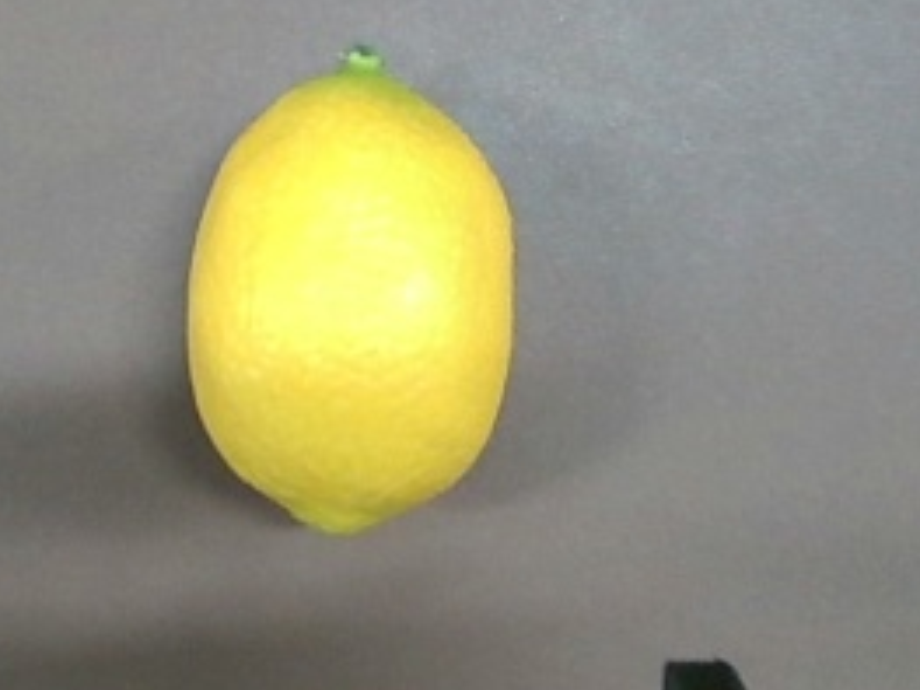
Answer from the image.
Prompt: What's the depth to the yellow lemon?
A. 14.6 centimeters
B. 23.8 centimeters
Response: B

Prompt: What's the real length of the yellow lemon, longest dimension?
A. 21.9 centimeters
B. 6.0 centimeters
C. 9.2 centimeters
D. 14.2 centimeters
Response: C

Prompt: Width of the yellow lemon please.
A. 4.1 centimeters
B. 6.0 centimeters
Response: B

